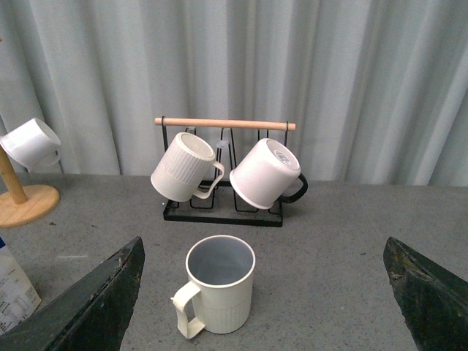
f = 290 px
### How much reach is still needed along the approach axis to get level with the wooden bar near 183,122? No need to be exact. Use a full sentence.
Along the tool axis, the wooden bar near 183,122 sits beyond the tool tip by 43 cm.

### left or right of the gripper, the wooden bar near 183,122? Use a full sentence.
To bring the tool in line with the wooden bar near 183,122, nudge it left.

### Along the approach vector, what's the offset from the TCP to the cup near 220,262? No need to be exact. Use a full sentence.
In the gripper's forward direction, the gap from the tips to the cup near 220,262 measures 22 cm.

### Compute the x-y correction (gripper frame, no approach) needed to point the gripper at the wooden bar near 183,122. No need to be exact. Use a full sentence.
The in-plane displacement from the gripper axis to the wooden bar near 183,122 amounts to 10 cm left and 10 cm down.

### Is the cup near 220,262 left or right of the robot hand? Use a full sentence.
To center on the cup near 220,262, the arm must translate left.

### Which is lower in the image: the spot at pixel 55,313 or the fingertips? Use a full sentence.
The spot at pixel 55,313 is lower in the image.

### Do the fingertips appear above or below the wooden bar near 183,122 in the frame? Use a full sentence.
The fingertips appear below the wooden bar near 183,122 in the frame.

